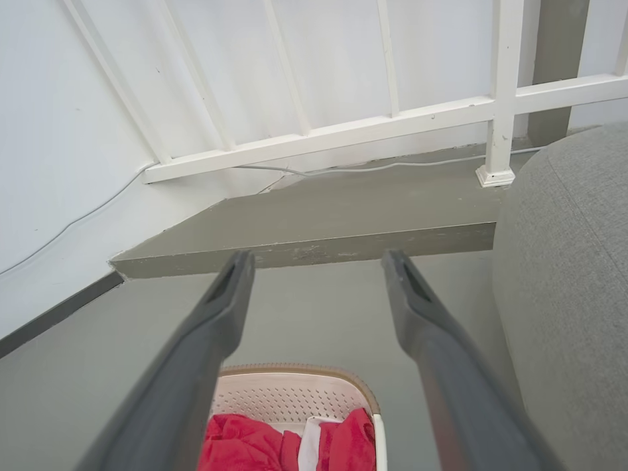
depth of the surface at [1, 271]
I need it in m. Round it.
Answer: 0.75 meters.
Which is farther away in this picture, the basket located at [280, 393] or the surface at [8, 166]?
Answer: The surface at [8, 166].
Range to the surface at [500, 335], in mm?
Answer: 516 millimeters.
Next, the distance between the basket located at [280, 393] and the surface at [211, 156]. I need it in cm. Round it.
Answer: 57 centimeters.
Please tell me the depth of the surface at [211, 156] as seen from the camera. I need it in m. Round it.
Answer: 0.79 meters.
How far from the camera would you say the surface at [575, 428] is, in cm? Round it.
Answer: 23 centimeters.
